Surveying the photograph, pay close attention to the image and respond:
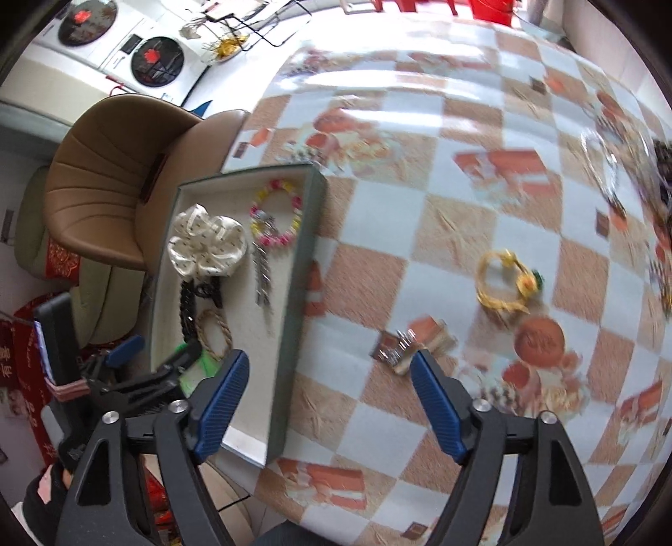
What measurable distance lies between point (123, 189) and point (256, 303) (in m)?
0.773

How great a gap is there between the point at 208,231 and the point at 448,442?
0.845 feet

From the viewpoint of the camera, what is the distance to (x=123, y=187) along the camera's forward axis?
59.3 cm

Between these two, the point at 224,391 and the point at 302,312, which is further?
the point at 302,312

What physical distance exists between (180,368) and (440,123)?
0.316m

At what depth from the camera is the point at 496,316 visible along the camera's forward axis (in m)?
0.168

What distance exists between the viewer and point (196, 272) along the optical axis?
0.247 metres

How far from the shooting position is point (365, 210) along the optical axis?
218mm

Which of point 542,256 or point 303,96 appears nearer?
point 542,256

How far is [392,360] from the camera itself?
19.6cm

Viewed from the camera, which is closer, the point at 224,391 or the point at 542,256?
the point at 224,391

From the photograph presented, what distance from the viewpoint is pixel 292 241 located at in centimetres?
23.7

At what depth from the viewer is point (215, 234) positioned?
242 millimetres

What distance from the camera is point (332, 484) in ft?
0.651

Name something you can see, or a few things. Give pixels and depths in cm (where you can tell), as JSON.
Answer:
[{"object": "yellow bracelet", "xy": [504, 282]}, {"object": "small silver clip", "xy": [397, 351], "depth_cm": 19.5}]

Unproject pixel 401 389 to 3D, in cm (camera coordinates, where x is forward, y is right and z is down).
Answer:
(19.1, 5.7, 8.3)

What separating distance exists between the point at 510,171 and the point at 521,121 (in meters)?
0.071

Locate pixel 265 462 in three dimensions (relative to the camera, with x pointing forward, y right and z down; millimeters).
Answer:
(191, -59, 159)
